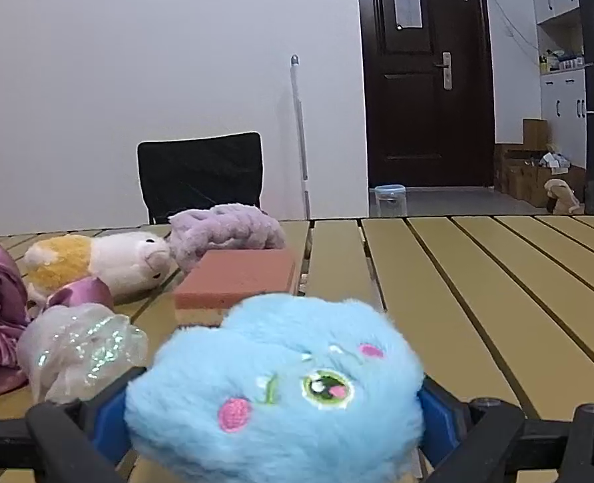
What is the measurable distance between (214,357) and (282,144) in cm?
170.4

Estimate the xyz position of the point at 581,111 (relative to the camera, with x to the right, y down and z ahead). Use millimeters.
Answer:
(2035, -940, 3035)

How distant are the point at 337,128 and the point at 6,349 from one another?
1624 millimetres

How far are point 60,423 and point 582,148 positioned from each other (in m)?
3.707

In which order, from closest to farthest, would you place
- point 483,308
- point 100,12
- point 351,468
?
point 351,468 < point 483,308 < point 100,12

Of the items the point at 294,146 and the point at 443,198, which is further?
the point at 443,198

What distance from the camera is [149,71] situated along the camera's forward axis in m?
1.721

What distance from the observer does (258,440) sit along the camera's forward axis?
0.322 ft

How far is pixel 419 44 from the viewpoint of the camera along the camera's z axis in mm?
3748

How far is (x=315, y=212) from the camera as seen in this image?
1.828 meters

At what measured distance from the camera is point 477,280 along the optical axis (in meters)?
0.386

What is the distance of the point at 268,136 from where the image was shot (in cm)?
177.0

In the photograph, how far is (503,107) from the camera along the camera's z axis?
12.501ft

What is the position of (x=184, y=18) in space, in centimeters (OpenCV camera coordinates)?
(-40.8, -83.1, 167.0)

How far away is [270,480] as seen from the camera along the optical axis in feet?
0.312

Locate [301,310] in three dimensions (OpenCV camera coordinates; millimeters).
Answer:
(1, 19, 134)

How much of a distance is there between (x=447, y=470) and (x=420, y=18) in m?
4.200

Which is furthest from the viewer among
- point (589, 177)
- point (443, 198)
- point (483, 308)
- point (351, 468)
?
point (443, 198)

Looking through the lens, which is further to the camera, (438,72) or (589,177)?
(438,72)

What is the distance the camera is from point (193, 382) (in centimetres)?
10.8

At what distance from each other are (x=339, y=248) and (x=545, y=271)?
20.4cm

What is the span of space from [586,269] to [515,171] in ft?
11.471
